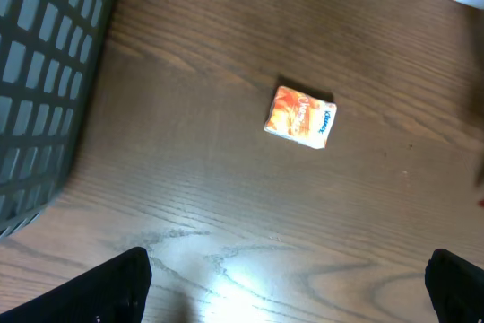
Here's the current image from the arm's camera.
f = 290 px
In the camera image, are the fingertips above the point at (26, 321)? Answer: yes
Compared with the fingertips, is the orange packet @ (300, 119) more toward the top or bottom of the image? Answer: top
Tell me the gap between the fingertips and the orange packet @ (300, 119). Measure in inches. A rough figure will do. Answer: 10 in
